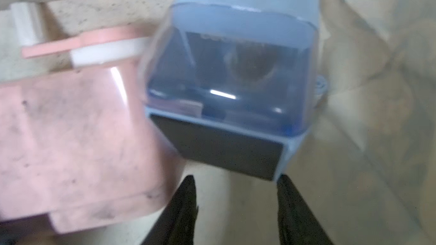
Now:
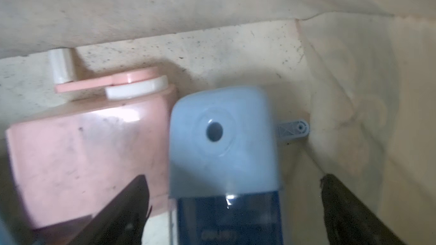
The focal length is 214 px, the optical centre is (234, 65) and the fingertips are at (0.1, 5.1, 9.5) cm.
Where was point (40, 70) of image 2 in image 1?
[1, 36]
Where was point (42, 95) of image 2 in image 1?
[9, 67]
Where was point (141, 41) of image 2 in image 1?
out of view
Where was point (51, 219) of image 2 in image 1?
[1, 215]
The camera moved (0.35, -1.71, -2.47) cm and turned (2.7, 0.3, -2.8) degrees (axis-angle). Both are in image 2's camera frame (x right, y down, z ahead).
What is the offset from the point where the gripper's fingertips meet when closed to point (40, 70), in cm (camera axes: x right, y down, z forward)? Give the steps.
Match in image 1: (1, 36)
Lens distortion: small
Without the rotation = (1, 36) rotated by (-2.7, -0.3, 2.8) degrees = (2, 35)
Disparity in x = 2 - 40 = -38 px
Pixels from centre = 2 - 234 = -232 px
Depth = (focal length * move right - pixels from centre * move ahead) / disparity = (214 * 0.35 - (-232) * (-2.47)) / (-38) = (74.9 - 573.04) / (-38) = -498.14 / (-38) = 13.1 cm
Right of the camera = (x - centre x) * depth / focal length = (40 - 234) * 13.1 / 214 = -11.9 cm
Down from the camera = (y - centre y) * depth / focal length = (70 - 65) * 13.1 / 214 = 0.3 cm
From the fingertips = (right, down, depth) - fingertips = (-11.9, 0.3, 13.1) - (0.1, 5.1, 9.5) = (-12.0, -4.8, 3.6) cm
Would closing now pinch that exact spot? no
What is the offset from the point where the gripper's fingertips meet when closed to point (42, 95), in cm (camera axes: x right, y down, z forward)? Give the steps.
Match in image 1: (9, 67)
Lens distortion: small
Without the rotation = (9, 67) rotated by (-2.7, -0.3, 2.8) degrees = (6, 66)
Disparity in x = 6 - 42 = -36 px
Pixels from centre = 6 - 234 = -228 px
Depth = (focal length * move right - pixels from centre * move ahead) / disparity = (214 * 0.35 - (-228) * (-2.47)) / (-36) = (74.9 - 563.16) / (-36) = -488.26 / (-36) = 13.6 cm
Right of the camera = (x - centre x) * depth / focal length = (42 - 234) * 13.6 / 214 = -12.2 cm
Down from the camera = (y - centre y) * depth / focal length = (95 - 65) * 13.6 / 214 = 1.9 cm
From the fingertips = (right, down, depth) - fingertips = (-12.2, 1.9, 13.6) - (0.1, 5.1, 9.5) = (-12.3, -3.2, 4.1) cm
Would closing now pinch that exact spot? no
